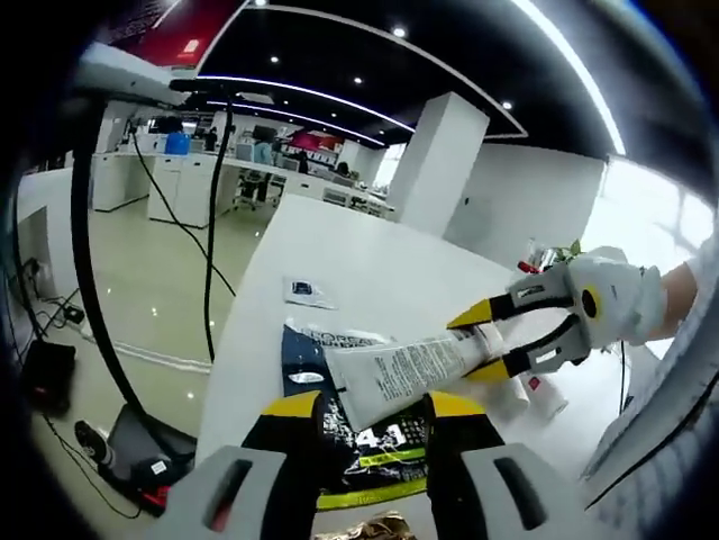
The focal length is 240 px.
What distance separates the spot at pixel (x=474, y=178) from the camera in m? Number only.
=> 3.31
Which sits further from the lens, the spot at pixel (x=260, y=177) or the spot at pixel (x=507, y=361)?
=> spot at pixel (x=260, y=177)
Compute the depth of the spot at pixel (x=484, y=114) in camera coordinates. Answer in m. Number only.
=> 2.26
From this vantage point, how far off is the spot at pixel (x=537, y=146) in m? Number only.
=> 2.23
